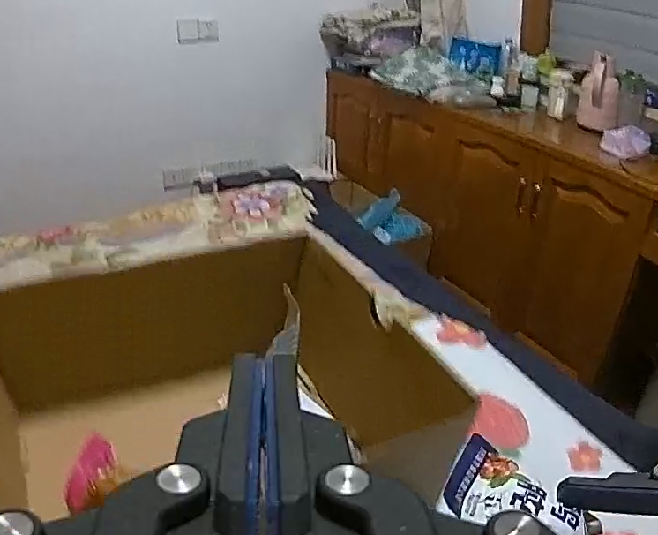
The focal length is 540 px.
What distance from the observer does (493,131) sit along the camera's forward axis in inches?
62.02

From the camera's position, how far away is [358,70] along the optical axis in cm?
214.1

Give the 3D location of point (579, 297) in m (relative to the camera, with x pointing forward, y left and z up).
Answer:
(1.436, -0.718, -0.095)

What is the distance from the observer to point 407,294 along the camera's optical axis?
117.5cm

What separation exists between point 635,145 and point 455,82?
73.7cm

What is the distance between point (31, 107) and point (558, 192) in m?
1.81

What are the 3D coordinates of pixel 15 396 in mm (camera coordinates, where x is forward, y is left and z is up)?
(408, 270, -118)

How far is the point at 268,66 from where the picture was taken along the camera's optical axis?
216.5cm

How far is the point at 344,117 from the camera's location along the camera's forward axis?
2.29m

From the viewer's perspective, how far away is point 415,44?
2.07 meters

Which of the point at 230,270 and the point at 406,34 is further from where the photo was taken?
the point at 406,34

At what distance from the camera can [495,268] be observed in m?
1.73

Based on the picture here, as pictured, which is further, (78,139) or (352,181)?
(352,181)

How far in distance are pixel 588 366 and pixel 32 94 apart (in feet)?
6.86

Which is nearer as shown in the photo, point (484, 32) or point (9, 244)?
point (9, 244)

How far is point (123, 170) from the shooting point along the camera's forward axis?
6.708 feet

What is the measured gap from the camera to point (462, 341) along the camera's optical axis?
558 mm

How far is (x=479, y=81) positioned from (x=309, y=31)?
0.79m

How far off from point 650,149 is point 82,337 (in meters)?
1.54

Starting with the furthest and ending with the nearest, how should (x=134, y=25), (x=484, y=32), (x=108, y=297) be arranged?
(x=484, y=32), (x=134, y=25), (x=108, y=297)

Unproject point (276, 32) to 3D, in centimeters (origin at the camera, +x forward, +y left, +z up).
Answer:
(210.4, 20.5, 97.8)

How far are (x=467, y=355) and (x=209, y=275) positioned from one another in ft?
0.89

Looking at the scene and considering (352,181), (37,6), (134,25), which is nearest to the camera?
(37,6)
